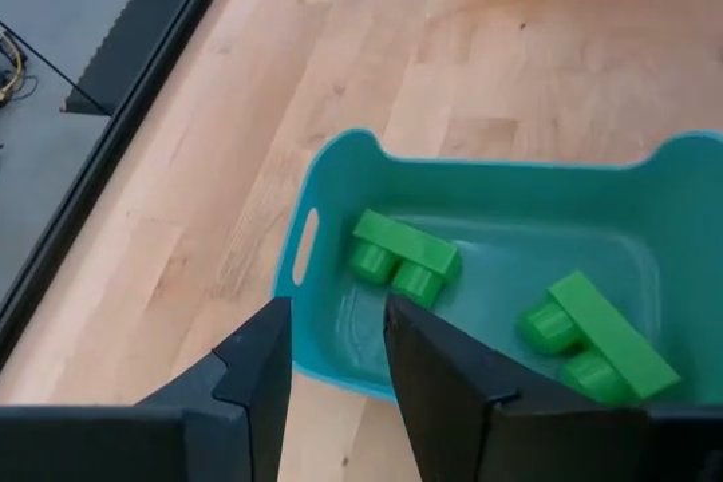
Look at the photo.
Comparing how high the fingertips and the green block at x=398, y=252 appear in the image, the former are lower.
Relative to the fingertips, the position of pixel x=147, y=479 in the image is lower.
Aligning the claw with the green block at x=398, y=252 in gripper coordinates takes 4.8 centimeters right and 3.7 centimeters down.
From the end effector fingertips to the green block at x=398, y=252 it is 15.8 centimeters.
